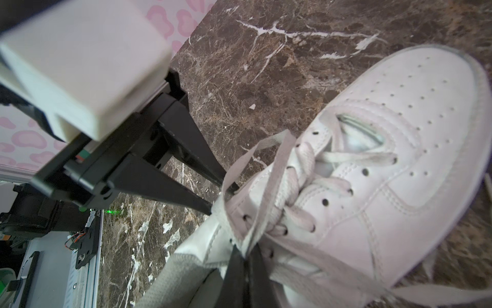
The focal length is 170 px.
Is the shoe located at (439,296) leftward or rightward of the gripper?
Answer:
Right.
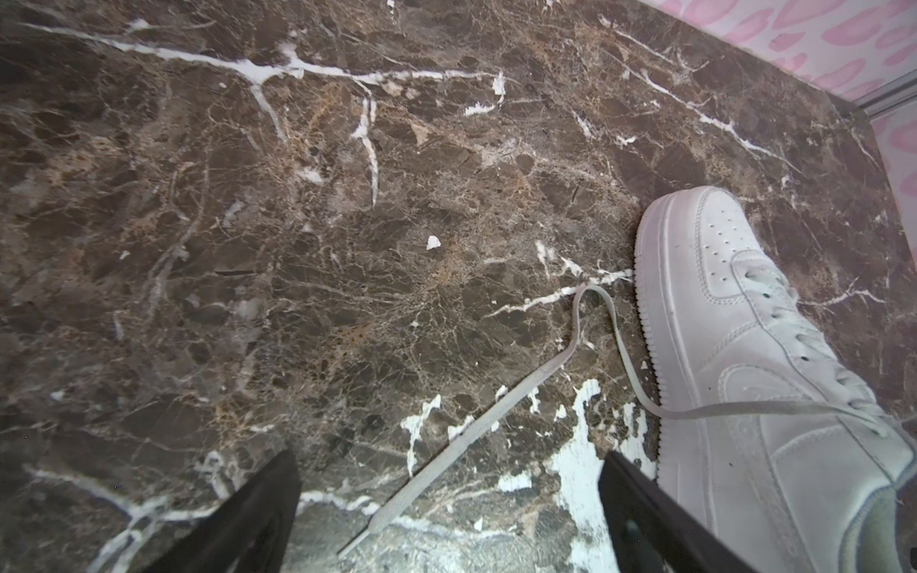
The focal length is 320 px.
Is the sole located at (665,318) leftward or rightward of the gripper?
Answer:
Right.
